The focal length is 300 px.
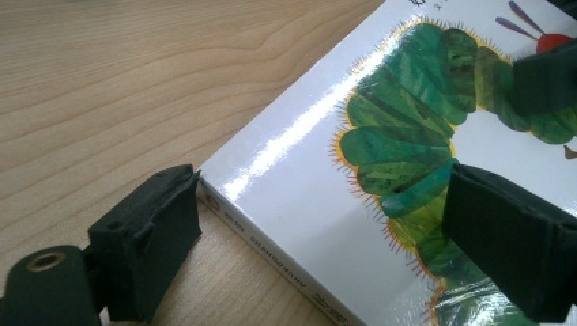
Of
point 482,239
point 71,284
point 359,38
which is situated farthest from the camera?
point 359,38

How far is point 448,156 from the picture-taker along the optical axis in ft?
0.339

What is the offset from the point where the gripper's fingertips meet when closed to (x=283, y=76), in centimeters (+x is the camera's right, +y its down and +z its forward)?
(-1.3, -5.3, 4.3)

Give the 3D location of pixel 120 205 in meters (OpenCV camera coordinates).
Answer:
(-0.038, 0.010, 0.067)

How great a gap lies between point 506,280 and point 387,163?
0.044 m

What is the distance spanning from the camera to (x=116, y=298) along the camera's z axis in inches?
2.39

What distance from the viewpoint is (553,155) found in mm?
112

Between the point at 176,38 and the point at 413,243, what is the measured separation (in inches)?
5.54

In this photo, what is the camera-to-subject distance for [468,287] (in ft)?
0.282

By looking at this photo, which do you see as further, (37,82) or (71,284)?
(37,82)

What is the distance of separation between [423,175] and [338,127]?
1.29 inches

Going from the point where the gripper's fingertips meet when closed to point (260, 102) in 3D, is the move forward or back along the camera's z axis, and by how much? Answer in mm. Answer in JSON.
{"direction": "forward", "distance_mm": 28}

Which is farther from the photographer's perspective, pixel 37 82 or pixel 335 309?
pixel 37 82

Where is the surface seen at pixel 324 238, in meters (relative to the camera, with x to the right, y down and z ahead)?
(0.010, 0.022, 0.085)

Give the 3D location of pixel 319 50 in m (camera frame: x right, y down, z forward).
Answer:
(0.018, -0.068, 0.179)

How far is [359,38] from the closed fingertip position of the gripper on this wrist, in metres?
0.063

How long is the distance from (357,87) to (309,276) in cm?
6.8

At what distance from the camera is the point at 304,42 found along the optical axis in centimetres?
17.9

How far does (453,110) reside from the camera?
11.4 centimetres

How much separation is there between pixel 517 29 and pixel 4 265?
0.219 m

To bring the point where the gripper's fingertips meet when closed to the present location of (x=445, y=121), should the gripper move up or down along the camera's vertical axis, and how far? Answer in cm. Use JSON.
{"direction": "up", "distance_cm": 2.3}

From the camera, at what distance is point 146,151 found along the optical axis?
0.111m

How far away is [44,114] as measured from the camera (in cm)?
10.6

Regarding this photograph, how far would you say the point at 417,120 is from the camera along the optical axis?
107mm

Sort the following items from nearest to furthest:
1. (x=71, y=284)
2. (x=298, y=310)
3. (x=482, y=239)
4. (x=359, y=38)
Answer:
1. (x=71, y=284)
2. (x=482, y=239)
3. (x=298, y=310)
4. (x=359, y=38)

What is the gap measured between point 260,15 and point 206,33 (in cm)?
4.2

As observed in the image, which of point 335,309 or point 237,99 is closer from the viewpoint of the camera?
point 335,309
